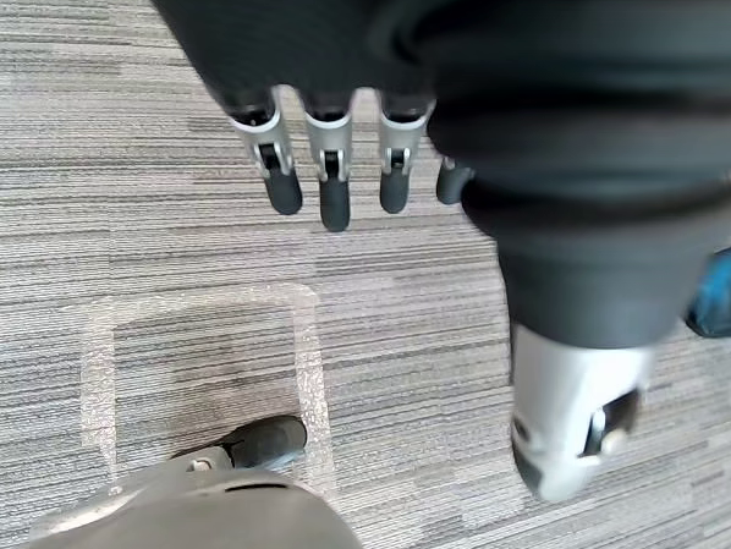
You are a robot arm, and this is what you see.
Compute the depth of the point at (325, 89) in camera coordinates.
7.2 cm

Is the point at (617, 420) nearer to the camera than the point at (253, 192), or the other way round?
the point at (617, 420)

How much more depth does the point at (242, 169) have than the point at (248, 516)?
41.2 cm

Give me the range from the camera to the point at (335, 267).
60.0 cm

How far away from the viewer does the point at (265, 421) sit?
52.1 cm

